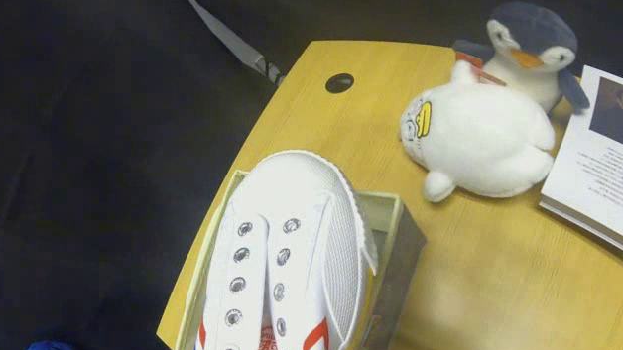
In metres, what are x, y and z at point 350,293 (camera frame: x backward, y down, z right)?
(-0.131, 0.059, 0.017)

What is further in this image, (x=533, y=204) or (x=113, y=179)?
(x=113, y=179)

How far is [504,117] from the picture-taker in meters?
0.301

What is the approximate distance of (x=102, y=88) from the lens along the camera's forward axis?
0.655 metres

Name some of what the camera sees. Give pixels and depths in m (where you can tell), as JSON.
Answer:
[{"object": "wooden table", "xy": [544, 343], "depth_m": 0.254}, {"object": "white canvas shoe", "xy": [276, 274], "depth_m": 0.141}, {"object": "open storage box", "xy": [393, 254], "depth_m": 0.261}, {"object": "penguin", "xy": [532, 46]}]

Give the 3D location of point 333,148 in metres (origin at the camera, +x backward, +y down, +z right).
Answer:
(-0.521, -0.050, 0.035)

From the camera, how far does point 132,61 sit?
27.09 inches

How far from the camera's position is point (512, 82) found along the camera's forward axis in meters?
0.318

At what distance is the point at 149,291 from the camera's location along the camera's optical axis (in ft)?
2.767

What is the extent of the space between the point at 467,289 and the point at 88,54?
917 mm

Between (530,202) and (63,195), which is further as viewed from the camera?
(63,195)

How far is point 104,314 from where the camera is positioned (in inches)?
29.00

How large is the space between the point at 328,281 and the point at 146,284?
916 mm

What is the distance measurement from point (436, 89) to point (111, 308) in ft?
3.272

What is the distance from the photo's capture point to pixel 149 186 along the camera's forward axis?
81.0 cm

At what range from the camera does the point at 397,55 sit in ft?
1.812

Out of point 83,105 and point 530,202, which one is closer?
point 530,202

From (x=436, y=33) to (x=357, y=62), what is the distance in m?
0.163
